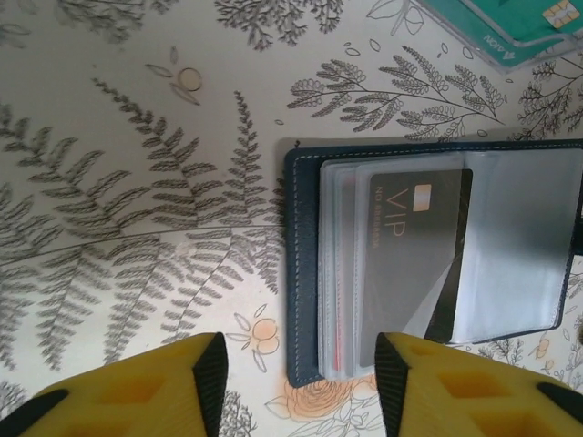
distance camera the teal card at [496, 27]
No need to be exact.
6 inches.
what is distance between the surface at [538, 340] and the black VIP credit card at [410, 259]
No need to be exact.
6 inches.
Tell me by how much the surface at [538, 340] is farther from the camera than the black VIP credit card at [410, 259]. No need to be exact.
3 inches.
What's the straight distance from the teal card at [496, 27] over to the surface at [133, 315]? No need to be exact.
7 inches.
